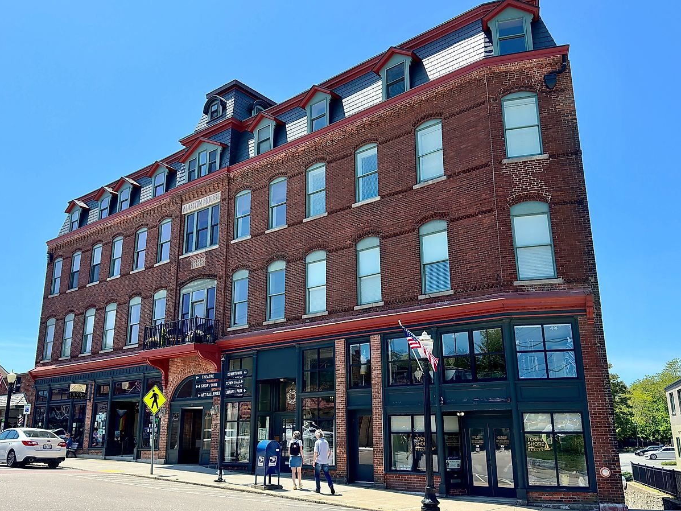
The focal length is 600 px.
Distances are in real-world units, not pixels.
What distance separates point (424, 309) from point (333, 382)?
169 inches

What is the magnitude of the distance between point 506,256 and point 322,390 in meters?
7.44

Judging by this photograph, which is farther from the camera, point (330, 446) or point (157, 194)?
point (157, 194)

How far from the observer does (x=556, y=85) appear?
17553 millimetres

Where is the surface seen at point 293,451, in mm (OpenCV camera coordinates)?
(-1321, 5471, 16615)

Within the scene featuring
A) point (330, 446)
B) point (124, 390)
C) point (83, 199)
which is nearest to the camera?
point (330, 446)

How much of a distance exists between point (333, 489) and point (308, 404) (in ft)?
15.2

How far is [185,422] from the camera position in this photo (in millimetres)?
24440

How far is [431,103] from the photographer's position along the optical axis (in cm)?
1934

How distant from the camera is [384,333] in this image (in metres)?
18.3

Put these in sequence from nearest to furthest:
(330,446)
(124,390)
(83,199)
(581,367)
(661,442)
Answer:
(581,367)
(330,446)
(124,390)
(83,199)
(661,442)

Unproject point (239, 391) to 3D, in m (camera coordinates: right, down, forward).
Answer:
(-3.31, 4.43, 19.40)

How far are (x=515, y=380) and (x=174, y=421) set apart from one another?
588 inches

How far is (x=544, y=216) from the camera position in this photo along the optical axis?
55.0 ft

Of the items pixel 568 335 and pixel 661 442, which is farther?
pixel 661 442

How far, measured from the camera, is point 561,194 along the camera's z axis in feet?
54.6

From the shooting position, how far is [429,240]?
60.2 feet

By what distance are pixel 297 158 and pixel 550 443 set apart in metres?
13.5

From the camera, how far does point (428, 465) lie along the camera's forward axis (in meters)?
12.6

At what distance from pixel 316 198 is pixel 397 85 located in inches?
195

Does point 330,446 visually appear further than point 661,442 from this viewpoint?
No

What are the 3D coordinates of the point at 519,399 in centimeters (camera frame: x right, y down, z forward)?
(456, 365, 1527)

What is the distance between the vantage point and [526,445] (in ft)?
49.4
